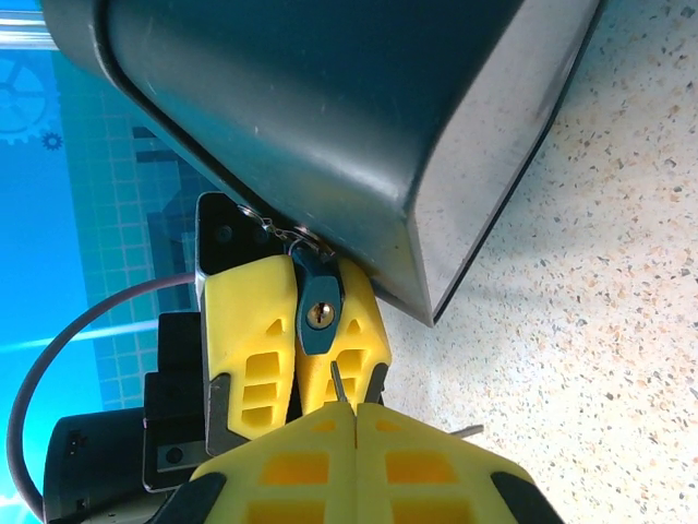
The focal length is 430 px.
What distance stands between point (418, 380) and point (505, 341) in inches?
6.52

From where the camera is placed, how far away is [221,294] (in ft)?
0.419

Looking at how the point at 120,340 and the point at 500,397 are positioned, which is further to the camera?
the point at 120,340

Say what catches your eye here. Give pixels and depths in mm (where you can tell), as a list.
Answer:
- key [337,384]: 135 mm
- dark box [327,109]
- small teal padlock [320,314]: 124 mm

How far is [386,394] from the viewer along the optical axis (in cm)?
53.1

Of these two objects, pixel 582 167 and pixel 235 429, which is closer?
pixel 235 429

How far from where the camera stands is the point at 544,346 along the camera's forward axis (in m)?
0.243

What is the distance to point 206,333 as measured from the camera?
0.126 m

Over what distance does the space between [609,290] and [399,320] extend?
27.6 cm

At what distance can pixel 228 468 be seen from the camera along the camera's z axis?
65mm

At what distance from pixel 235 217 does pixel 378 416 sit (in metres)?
0.134

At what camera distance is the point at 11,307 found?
67.6 centimetres

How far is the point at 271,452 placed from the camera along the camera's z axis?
0.233 feet

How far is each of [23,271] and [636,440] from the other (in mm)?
823

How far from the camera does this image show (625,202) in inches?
7.20

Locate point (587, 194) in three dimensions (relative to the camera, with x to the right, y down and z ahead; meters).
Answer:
(0.113, -0.034, 0.202)

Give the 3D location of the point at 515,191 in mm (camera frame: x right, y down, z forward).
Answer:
(97, -44, 250)

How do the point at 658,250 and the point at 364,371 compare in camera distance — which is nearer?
the point at 364,371
